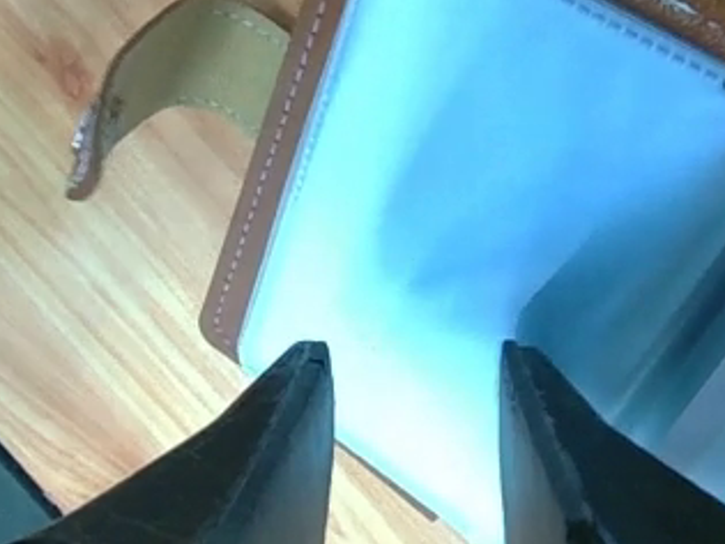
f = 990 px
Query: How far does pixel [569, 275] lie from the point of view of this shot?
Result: about 136 millimetres
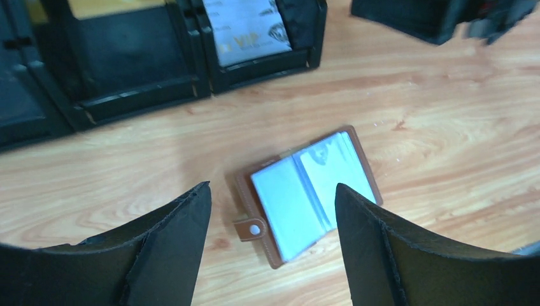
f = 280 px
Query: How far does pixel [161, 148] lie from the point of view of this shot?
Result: about 277 millimetres
